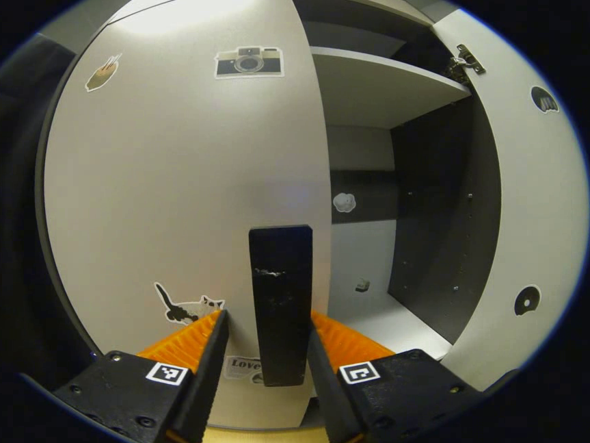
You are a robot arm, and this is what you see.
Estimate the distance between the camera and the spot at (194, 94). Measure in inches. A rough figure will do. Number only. 4
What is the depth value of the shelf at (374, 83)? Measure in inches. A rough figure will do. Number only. 9
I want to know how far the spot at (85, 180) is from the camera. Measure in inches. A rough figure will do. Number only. 4
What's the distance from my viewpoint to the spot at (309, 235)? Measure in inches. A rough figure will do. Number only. 4
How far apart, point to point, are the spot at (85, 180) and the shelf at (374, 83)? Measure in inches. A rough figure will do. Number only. 13
